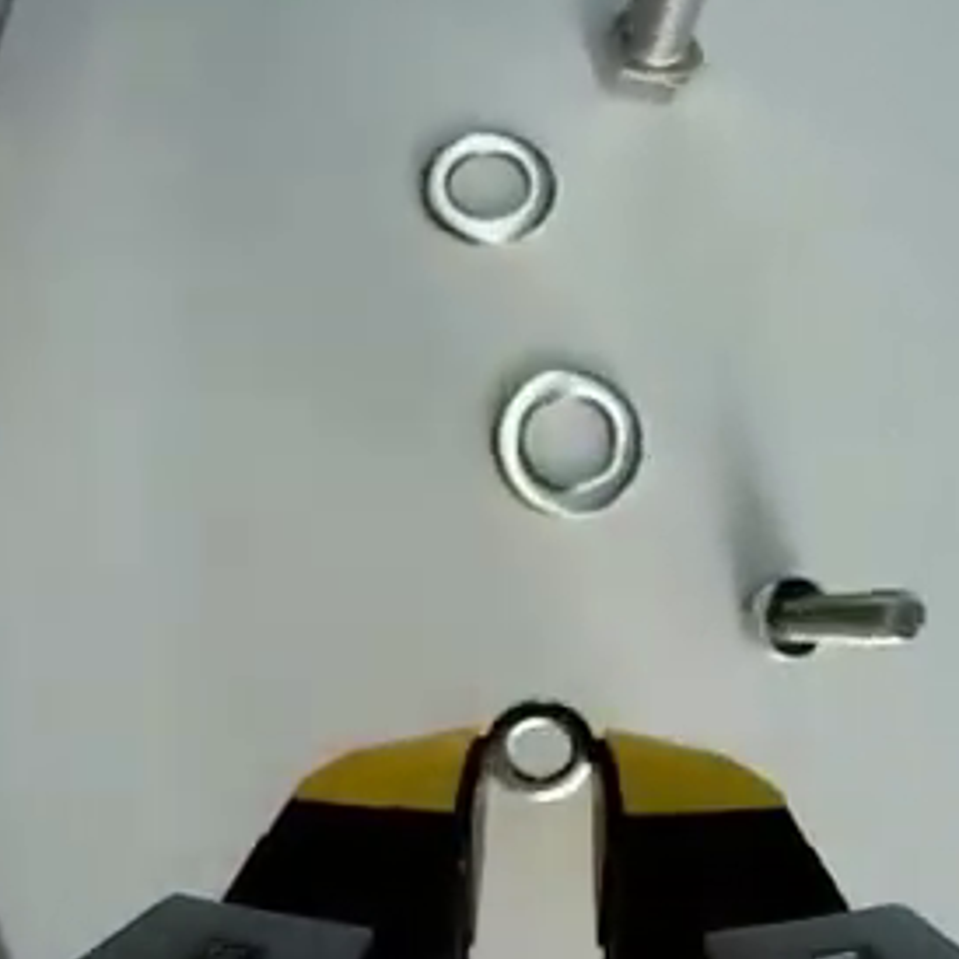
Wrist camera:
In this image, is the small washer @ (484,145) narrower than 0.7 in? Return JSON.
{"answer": false}
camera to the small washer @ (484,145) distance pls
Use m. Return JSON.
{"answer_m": 0.193}
